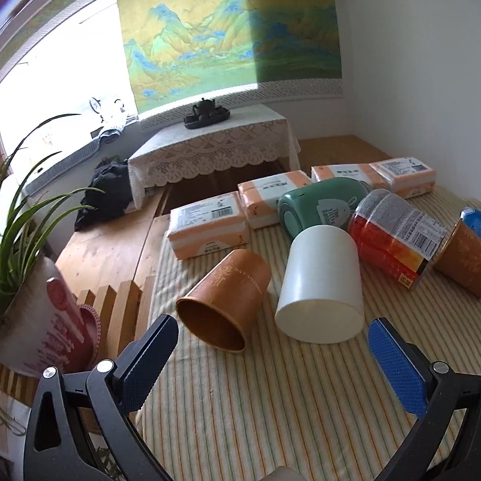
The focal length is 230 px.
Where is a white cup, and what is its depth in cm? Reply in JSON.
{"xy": [321, 285], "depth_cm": 16.8}
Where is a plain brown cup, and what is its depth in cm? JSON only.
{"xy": [227, 296], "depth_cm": 18.0}
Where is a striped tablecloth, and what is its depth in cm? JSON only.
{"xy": [272, 405], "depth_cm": 16.6}
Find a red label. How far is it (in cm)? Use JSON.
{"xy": [396, 236], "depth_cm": 20.6}
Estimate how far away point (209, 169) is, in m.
0.93
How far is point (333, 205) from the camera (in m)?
0.26
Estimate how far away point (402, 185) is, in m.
0.34
